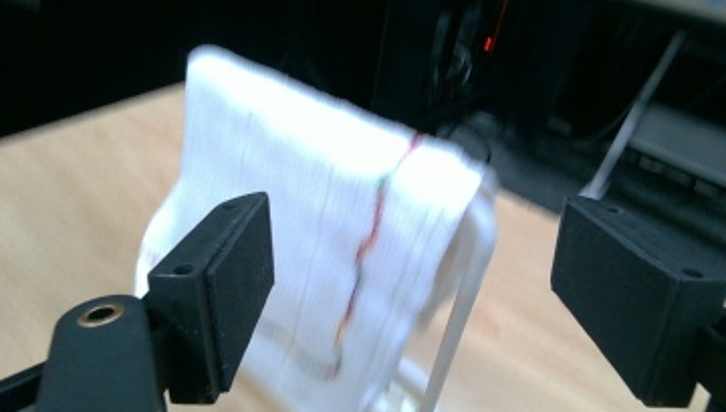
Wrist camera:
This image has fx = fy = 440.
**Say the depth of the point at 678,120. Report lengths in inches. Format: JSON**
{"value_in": 52.7}

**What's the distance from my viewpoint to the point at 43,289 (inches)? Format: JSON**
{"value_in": 13.0}

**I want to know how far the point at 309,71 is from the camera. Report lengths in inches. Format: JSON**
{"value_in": 59.4}

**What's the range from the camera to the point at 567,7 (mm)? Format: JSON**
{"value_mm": 1401}

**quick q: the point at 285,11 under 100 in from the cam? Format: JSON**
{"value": true}

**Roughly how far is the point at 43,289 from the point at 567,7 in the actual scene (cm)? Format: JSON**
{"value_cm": 157.1}

